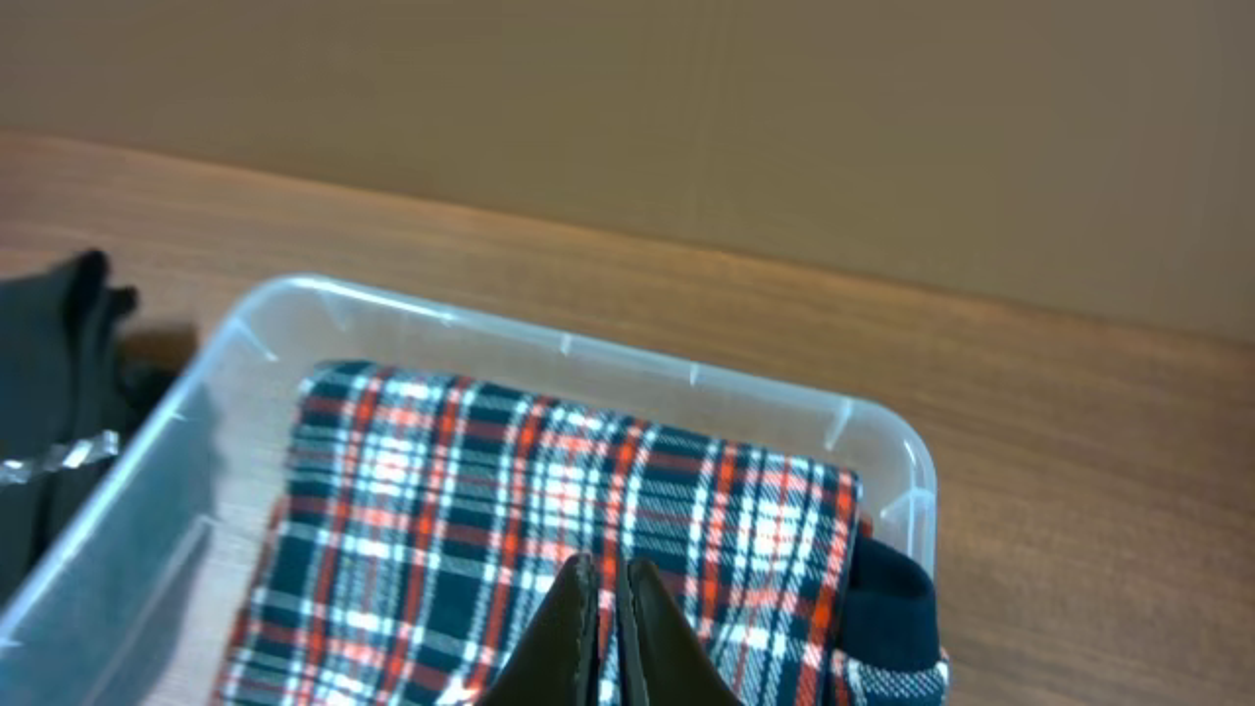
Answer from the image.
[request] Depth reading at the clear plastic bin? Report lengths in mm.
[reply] ~243 mm.
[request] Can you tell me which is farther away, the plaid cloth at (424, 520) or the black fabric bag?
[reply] The black fabric bag.
